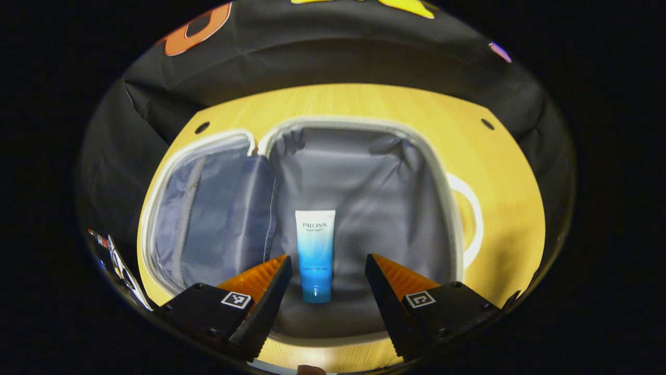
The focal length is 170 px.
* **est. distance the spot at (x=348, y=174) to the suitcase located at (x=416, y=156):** 9 cm.
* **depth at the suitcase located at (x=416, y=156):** 18 cm.
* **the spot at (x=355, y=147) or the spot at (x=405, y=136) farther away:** The spot at (x=355, y=147).
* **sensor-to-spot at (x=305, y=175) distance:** 22 cm.
